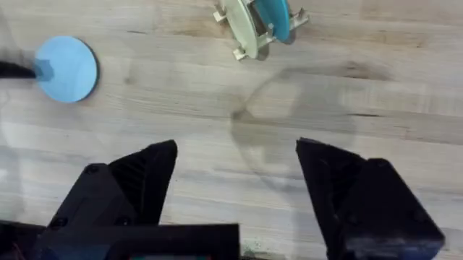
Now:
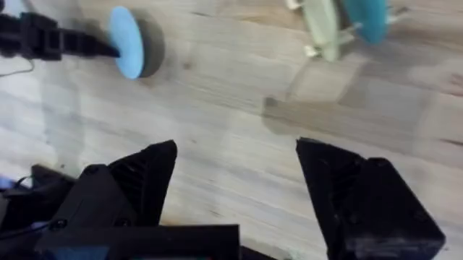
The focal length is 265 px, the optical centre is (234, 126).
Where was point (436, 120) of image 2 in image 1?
[345, 100]
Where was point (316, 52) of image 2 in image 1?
[242, 55]
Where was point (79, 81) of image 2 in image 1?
[11, 111]
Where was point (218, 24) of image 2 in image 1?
[154, 40]
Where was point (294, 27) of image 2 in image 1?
[222, 37]
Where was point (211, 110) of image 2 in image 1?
[156, 119]
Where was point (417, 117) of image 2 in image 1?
[330, 99]
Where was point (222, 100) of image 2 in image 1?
[166, 109]
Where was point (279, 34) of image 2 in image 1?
[210, 43]
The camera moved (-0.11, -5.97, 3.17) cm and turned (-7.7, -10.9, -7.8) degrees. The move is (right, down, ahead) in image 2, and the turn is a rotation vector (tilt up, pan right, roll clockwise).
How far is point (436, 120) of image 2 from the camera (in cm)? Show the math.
Same point in image 1: (345, 100)
Lens distortion: small
Without the rotation = (345, 100) rotated by (7.7, 10.9, 7.8) degrees = (419, 80)
Parallax in y = 80 - 120 = -40 px
Pixels from centre = 80 - 126 = -46 px
Depth = (focal length * move down - pixels from centre * move ahead) / parallax = (265 * (-5.97) - (-46) * 3.17) / (-40) = (-1582.05 - (-145.82)) / (-40) = -1436.23 / (-40) = 35.9 cm
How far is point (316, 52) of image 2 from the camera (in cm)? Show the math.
Same point in image 1: (242, 55)
Lens distortion: small
Without the rotation = (242, 55) rotated by (7.7, 10.9, 7.8) degrees = (308, 18)
Parallax in y = 18 - 52 = -34 px
Pixels from centre = 18 - 126 = -108 px
Depth = (focal length * move down - pixels from centre * move ahead) / parallax = (265 * (-5.97) - (-108) * 3.17) / (-34) = (-1582.05 - (-342.36)) / (-34) = -1239.69 / (-34) = 36.5 cm
